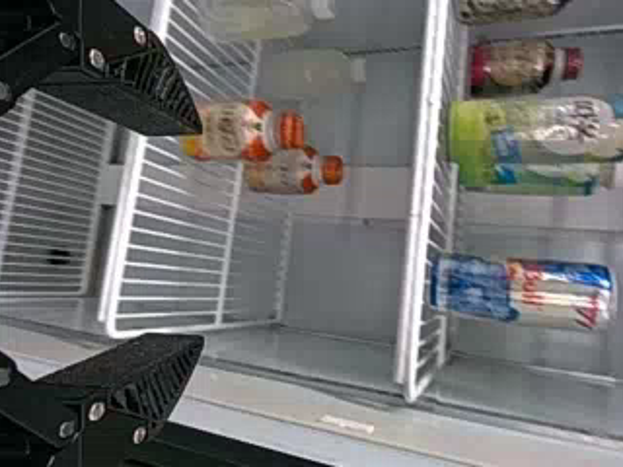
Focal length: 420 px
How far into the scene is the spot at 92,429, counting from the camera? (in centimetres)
About 12.1cm.
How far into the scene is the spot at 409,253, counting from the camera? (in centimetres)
About 30.0cm.
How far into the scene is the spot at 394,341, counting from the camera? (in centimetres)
About 62.9cm.
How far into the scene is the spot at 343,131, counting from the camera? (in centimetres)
About 72.0cm.
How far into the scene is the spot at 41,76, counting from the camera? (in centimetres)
About 11.1cm.
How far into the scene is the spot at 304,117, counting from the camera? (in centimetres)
About 75.5cm.
